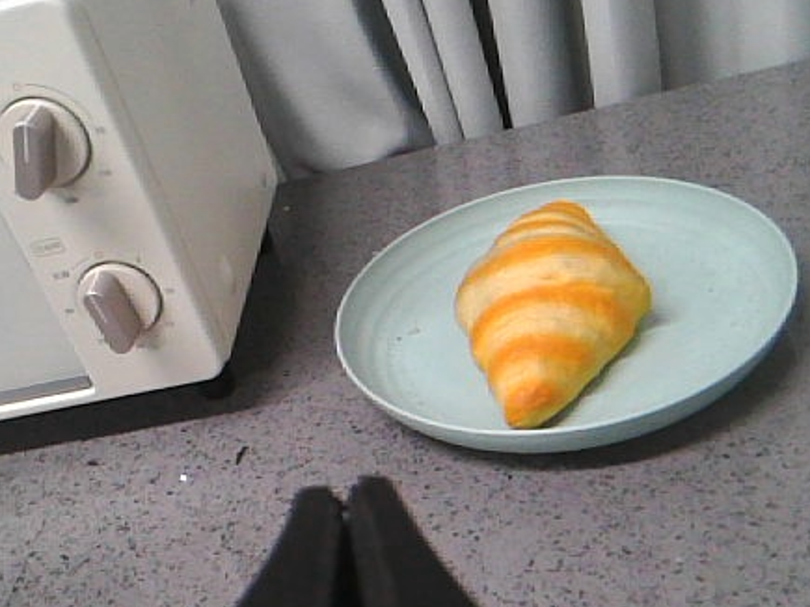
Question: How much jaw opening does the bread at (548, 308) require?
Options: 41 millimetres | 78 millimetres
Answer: 78 millimetres

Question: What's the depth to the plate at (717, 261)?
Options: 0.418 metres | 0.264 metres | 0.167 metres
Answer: 0.418 metres

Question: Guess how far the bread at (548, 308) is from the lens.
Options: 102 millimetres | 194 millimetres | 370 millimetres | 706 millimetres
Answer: 370 millimetres

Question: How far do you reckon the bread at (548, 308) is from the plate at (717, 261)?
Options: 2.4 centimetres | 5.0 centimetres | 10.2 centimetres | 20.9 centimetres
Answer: 10.2 centimetres

